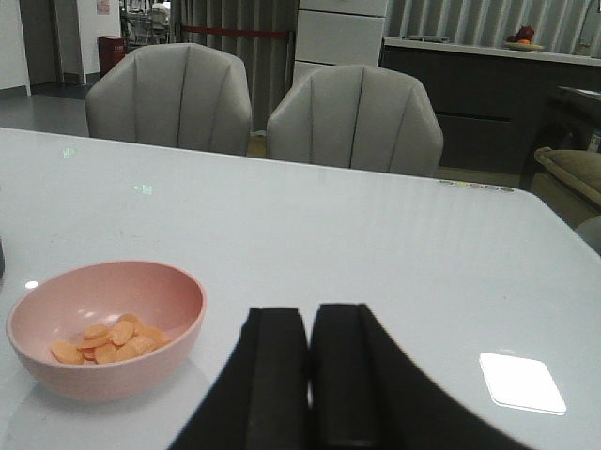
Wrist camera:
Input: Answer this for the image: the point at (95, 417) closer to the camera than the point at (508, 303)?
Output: Yes.
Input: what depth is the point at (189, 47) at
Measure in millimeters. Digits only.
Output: 1389
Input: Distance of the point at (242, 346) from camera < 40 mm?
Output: No.
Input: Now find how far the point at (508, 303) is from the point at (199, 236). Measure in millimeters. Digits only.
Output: 367
